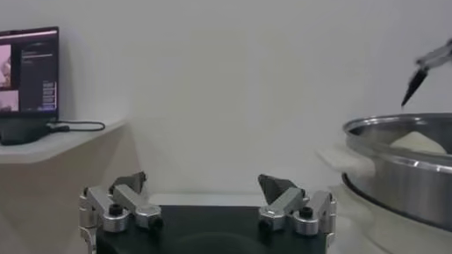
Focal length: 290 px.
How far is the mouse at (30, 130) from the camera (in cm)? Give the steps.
Real span ≈ 9.4 cm
Endpoints: (0, 134), (50, 129)
Apparent span = √((50 − 0)² + (134 − 129)²) = 50 px
Depth = focal length × real span ÷ apparent span = 290 × 9.4 ÷ 50 = 54.5 cm
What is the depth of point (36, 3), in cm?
83.6
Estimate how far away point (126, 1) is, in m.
0.778
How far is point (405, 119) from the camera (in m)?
0.491
